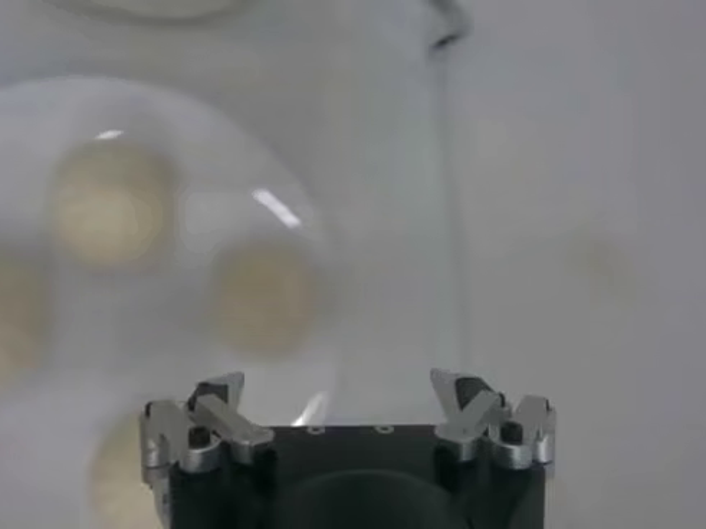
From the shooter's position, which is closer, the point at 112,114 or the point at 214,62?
the point at 112,114

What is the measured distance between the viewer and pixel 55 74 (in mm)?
325

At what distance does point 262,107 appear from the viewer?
1.401 ft

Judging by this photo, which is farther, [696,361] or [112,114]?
[696,361]

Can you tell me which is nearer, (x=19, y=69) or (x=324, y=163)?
(x=19, y=69)

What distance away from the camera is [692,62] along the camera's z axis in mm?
430

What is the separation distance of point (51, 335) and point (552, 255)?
38.9cm

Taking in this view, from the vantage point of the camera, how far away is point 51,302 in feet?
0.972

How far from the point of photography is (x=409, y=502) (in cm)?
13.0

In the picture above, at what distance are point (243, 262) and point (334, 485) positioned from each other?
275 millimetres

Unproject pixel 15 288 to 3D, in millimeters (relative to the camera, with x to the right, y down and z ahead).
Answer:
(-216, 15, 285)

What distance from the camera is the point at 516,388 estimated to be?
42.5 cm

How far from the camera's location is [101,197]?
327 mm

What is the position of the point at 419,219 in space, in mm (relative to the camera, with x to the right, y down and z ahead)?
(62, -43, 462)

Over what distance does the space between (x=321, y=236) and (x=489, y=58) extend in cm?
22.3

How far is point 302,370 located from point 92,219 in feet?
0.667

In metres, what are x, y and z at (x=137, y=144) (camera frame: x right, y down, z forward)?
(-0.163, -0.091, 0.347)

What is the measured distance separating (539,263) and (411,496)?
1.069 ft

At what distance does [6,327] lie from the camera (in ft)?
0.913

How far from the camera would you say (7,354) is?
10.85 inches

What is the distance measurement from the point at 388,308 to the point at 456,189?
0.135 m
